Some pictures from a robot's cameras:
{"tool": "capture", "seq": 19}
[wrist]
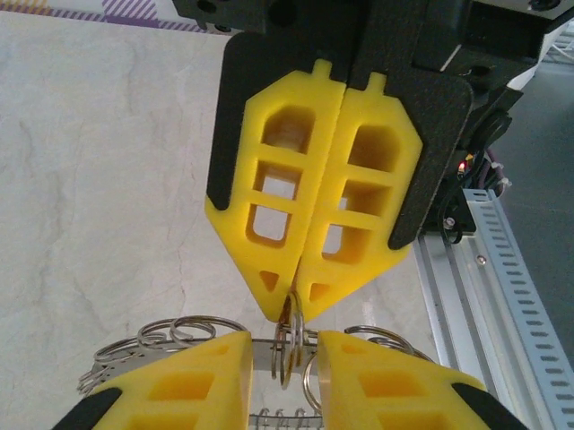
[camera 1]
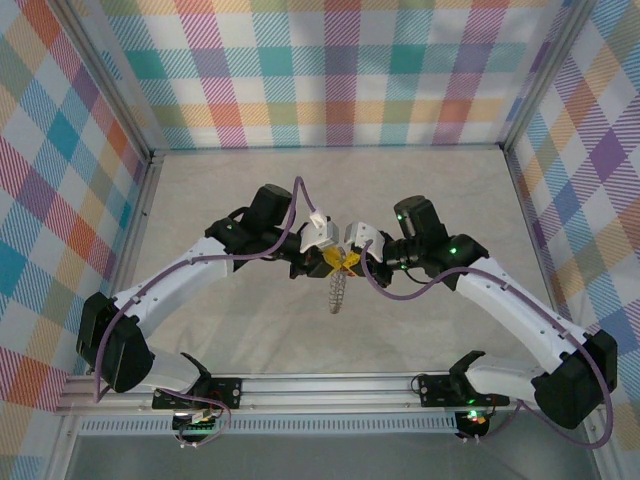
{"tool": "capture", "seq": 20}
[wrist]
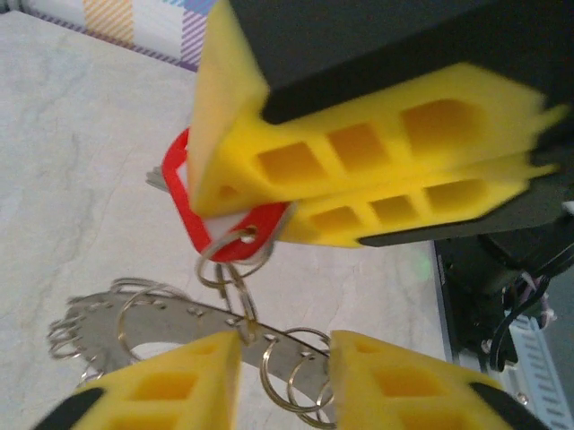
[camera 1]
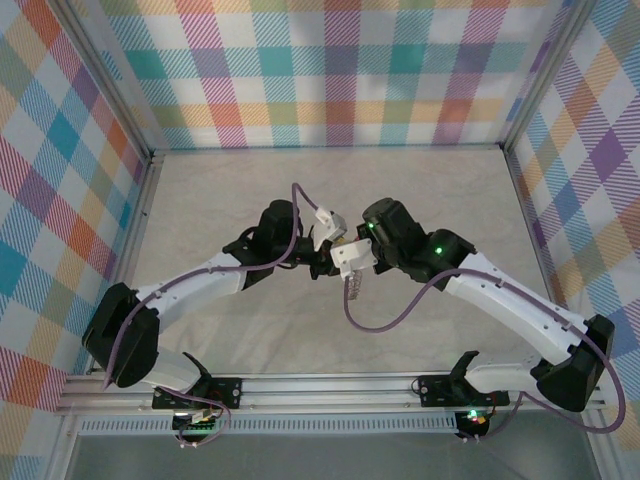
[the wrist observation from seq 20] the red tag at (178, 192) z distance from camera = 80 mm
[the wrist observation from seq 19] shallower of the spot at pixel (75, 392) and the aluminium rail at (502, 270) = The spot at pixel (75, 392)
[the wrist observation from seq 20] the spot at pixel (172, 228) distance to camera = 365 mm
